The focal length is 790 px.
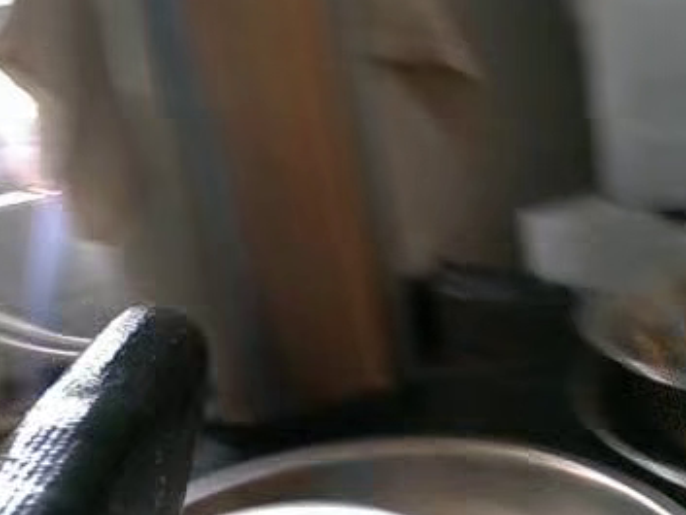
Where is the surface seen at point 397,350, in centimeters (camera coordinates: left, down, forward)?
(-2.9, 5.0, 40.9)

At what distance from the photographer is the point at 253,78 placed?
37.1 centimetres

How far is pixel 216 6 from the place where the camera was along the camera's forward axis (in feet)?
1.197

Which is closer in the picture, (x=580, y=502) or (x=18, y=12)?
(x=580, y=502)

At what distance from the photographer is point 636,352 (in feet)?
0.978

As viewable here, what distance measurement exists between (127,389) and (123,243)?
40.4 cm

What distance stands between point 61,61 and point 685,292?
34.4cm

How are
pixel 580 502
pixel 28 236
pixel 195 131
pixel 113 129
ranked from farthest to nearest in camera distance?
pixel 28 236 → pixel 113 129 → pixel 195 131 → pixel 580 502

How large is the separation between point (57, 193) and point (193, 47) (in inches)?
5.57

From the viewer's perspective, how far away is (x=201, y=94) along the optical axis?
0.371m

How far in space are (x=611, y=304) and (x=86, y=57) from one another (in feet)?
1.009

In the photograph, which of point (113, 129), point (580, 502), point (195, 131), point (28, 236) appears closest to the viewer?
point (580, 502)

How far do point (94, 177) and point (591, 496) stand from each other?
1.116ft

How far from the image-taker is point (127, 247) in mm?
466

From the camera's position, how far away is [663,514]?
189 mm

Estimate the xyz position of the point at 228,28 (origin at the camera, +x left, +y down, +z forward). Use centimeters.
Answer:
(5.3, -10.5, 36.7)

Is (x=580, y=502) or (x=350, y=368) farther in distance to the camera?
(x=350, y=368)

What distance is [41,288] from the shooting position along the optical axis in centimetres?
53.0

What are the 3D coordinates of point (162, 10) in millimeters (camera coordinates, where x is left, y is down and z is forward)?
(83, -113, 366)

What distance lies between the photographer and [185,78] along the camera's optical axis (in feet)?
1.216

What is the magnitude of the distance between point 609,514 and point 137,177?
33.8 centimetres

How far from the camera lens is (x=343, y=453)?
0.254 meters

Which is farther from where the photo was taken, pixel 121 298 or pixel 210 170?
pixel 121 298
